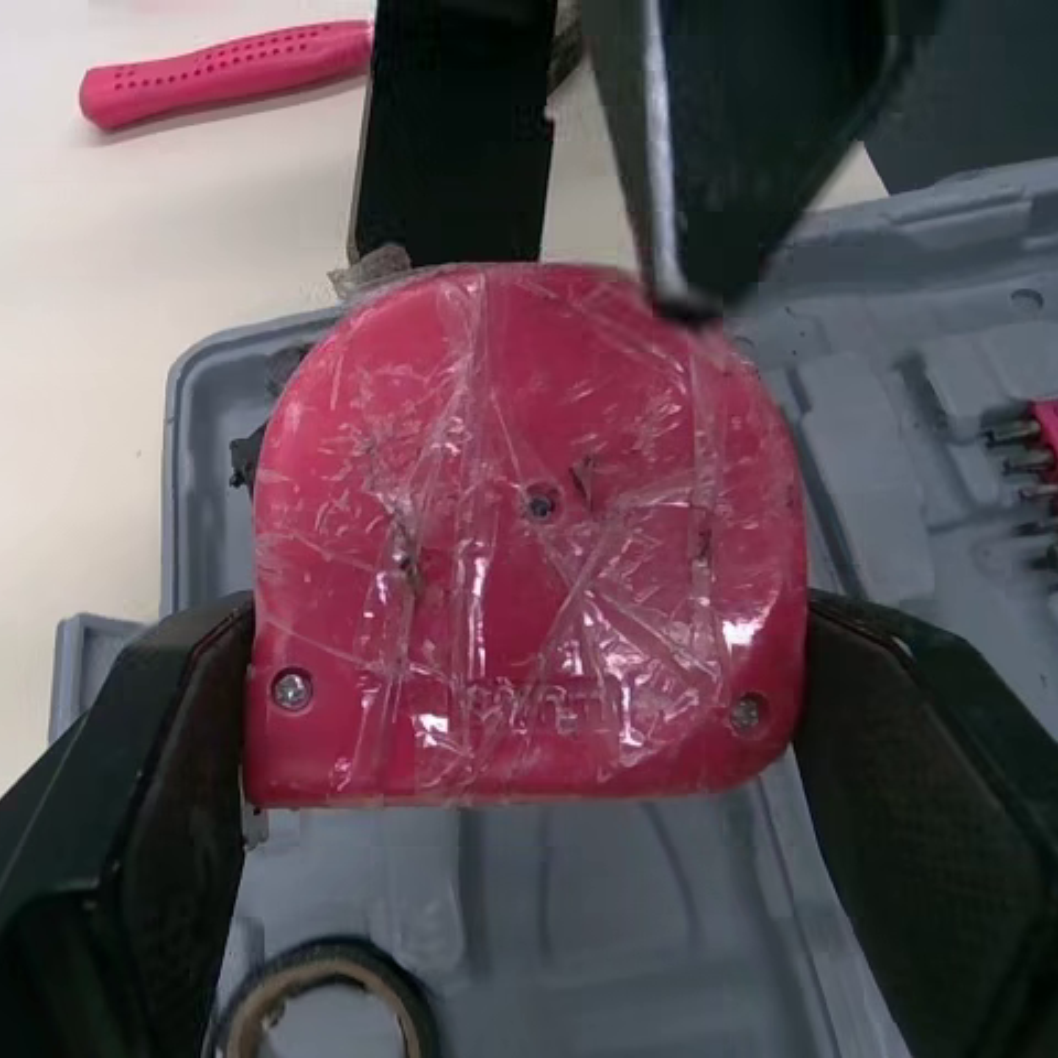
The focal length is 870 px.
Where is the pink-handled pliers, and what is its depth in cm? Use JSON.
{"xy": [281, 60], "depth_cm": 28.2}
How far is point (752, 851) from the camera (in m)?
0.16
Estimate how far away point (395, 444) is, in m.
0.09
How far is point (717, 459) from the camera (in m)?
0.09
